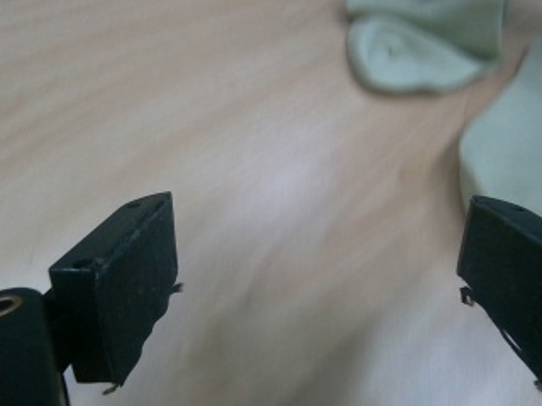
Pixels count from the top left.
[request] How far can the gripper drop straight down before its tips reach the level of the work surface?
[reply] 2.7 cm
